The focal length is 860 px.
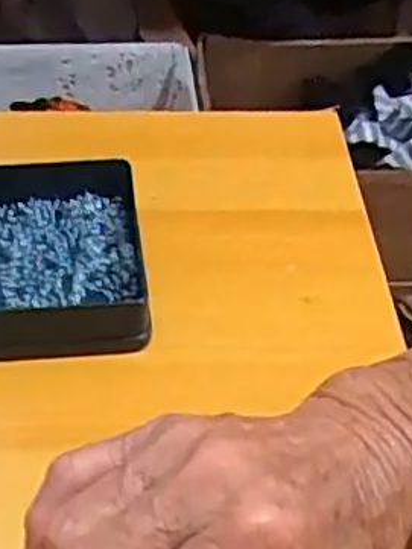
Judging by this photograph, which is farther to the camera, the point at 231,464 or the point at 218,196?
the point at 218,196

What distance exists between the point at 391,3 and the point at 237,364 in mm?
893

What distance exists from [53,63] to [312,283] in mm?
693

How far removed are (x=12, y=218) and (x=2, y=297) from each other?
0.057m

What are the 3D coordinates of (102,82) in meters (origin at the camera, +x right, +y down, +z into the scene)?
(-0.129, -0.239, 1.068)

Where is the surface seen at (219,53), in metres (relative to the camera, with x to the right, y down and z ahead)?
(0.016, -0.269, 1.057)

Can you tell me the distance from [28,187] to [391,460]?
0.257 m

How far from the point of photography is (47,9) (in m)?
1.411

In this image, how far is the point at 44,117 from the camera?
0.525 metres

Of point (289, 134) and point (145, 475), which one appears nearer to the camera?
point (145, 475)

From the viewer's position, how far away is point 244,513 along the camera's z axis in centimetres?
22.9

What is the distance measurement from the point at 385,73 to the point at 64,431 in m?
0.851

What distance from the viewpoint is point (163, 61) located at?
104.2 cm

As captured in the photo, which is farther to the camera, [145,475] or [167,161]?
[167,161]

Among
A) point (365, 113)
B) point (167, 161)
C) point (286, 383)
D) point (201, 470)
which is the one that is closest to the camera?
point (201, 470)

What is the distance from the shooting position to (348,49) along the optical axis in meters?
1.081

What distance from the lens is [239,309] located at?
0.430 meters

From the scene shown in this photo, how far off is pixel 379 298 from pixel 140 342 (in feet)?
0.397

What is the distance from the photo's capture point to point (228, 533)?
0.747 feet

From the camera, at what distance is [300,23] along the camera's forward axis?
113.9cm

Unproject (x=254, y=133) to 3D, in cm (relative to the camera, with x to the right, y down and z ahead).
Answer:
(3.0, -8.8, 53.7)

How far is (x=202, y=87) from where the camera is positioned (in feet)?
3.456

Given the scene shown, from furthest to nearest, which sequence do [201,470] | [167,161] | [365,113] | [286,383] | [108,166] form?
[365,113] > [167,161] > [108,166] > [286,383] > [201,470]
